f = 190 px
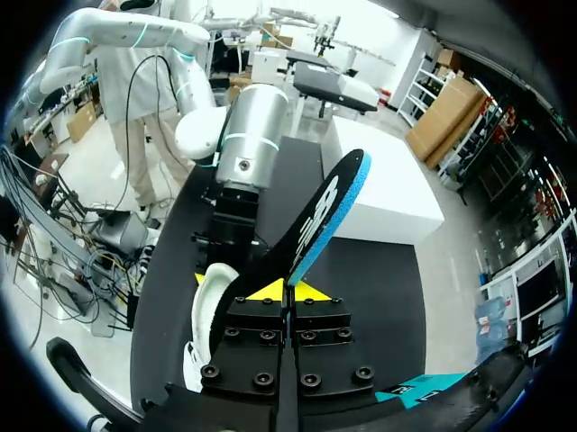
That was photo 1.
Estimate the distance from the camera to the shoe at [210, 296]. About 11.1 inches.
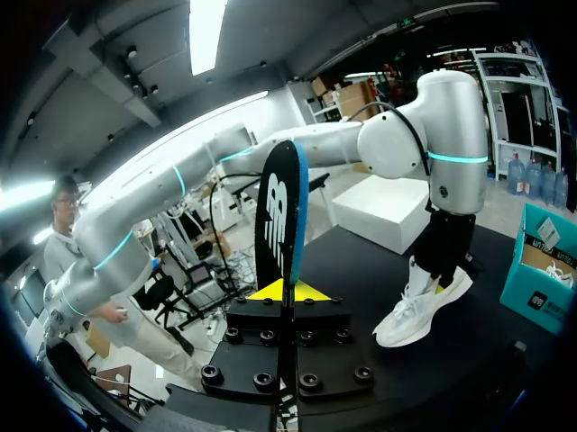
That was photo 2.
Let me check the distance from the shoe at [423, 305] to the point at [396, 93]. About 149.7 inches.
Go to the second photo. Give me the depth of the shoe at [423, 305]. About 11.1 inches.
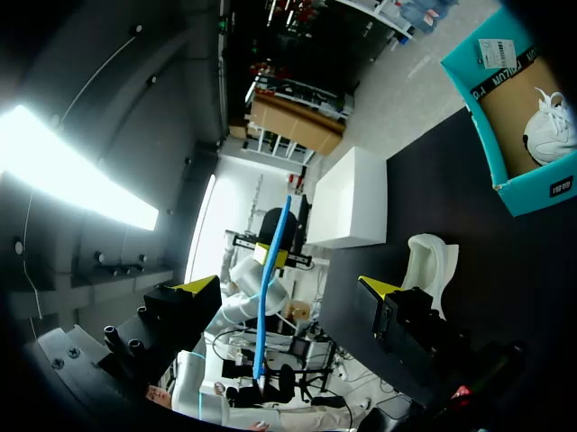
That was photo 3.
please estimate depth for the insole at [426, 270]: About 12.5 inches.
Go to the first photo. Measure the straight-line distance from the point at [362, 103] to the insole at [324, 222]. About 60.5 inches.
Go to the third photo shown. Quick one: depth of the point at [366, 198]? About 21.6 inches.
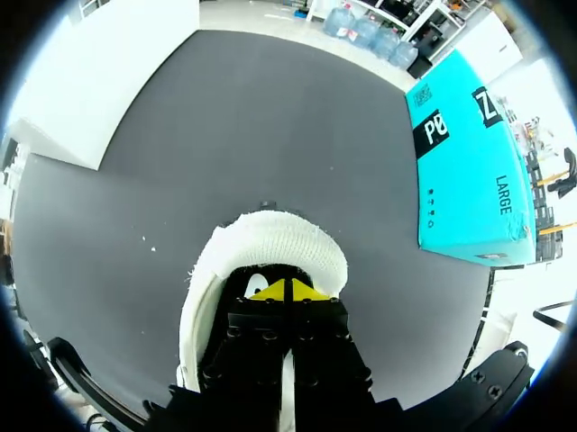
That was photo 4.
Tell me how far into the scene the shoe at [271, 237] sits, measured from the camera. About 3.3 inches.
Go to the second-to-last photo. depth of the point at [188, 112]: About 142.8 inches.
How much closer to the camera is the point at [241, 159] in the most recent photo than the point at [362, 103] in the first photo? 42.1 inches.
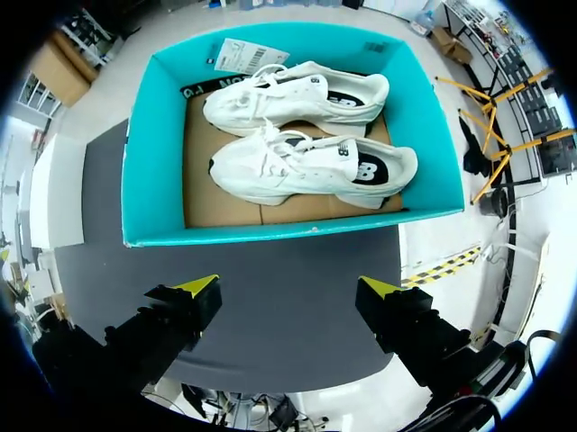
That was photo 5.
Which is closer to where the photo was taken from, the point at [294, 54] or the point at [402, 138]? The point at [294, 54].
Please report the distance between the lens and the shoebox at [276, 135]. About 8.8 inches.
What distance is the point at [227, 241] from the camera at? About 6.0 inches.
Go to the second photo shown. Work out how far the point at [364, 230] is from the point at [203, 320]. About 73.9 inches.
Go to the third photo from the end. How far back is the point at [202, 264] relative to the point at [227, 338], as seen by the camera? About 113.3 inches.
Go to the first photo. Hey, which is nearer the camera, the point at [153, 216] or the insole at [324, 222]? The insole at [324, 222].
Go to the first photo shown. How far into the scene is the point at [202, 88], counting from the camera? About 14.4 inches.
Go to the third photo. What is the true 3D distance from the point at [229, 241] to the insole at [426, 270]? About 65.0 inches.
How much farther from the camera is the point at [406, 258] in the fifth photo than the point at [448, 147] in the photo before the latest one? 36.1 inches.
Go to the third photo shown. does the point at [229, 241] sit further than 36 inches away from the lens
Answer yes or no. Yes.
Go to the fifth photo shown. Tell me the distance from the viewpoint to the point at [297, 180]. About 8.6 inches.
